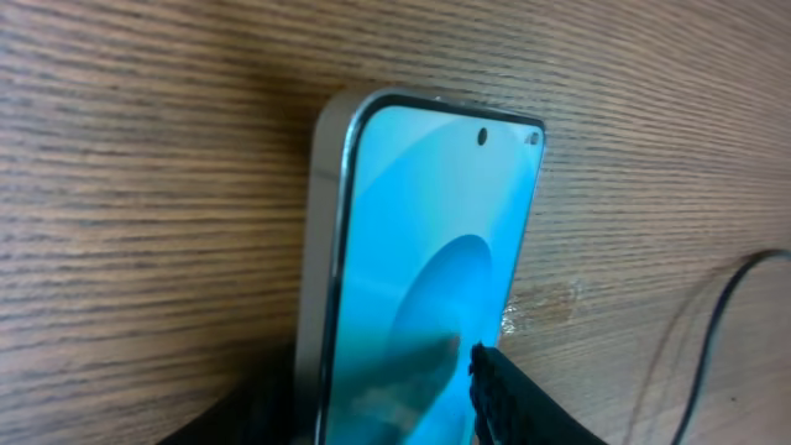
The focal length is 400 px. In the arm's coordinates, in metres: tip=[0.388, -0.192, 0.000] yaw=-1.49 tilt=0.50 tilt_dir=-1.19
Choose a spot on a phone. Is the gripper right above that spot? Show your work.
Phone: pixel (427, 160)
Going straight down, the gripper lands at: (392, 366)
Offset right in the image ≈ 0.002 m
Offset up in the image ≈ 0.050 m
Image right, in the arm's axes = (cos(yaw), sin(yaw)) = (cos(-1.49), sin(-1.49)) = (0.081, -0.997)
Image up, in the arm's axes = (-sin(yaw), cos(yaw)) = (0.997, 0.081)
Move = offset right * image right + offset up * image up = 0.002 * (0.081, -0.997) + 0.050 * (0.997, 0.081) = (0.050, 0.002) m
Goal = tip + move = (0.388, -0.192) + (0.050, 0.002) = (0.438, -0.190) m
Length of the move = sqrt(0.050^2 + 0.002^2) = 0.050 m
Lined up (within 0.02 m)? 0.050 >= 0.02, so no
